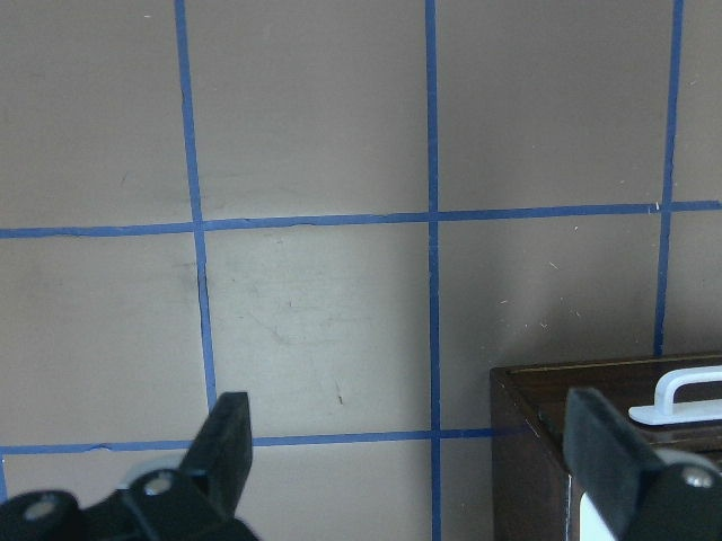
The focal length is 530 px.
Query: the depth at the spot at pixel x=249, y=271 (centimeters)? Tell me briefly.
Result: Around 54.4 centimeters.
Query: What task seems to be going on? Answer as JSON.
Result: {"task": "unclear; possibly approaching or handling the dark wooden box-like object with a white handle"}
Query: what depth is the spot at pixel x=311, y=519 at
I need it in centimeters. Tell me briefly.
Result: About 58.7 centimeters from the camera.
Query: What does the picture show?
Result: A gripper's dark fingers are over a grey surface marked with a grid of blue lines, with a dark brown wooden box-like object with a white handle at the lower right.
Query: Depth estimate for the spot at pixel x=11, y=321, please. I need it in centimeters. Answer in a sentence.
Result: I'd say 54.8 centimeters.
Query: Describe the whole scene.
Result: A plain grey surface with a few scuffs is divided into a grid by blue lines. At the lower right is a dark brown wooden box-like object with a white handle on top. Two dark gripper fingers reach in from the bottom corners.
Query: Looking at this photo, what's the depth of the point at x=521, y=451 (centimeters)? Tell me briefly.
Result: Looks like 45.9 centimeters.
